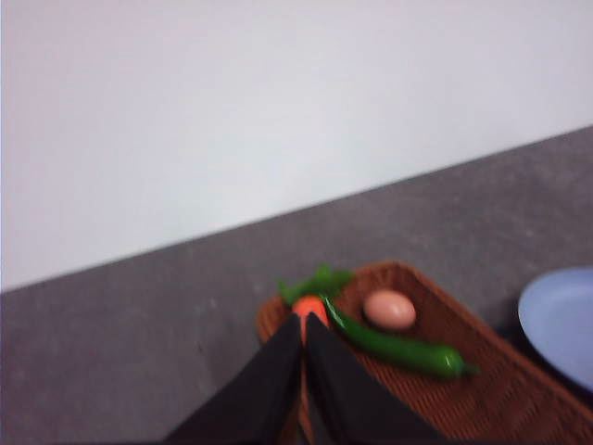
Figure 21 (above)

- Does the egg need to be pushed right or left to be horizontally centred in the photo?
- left
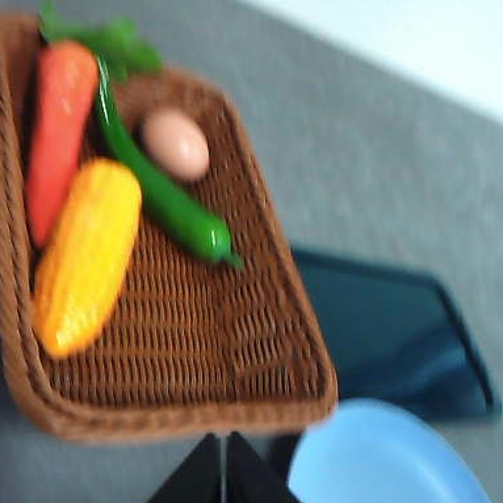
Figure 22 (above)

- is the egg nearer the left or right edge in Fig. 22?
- left
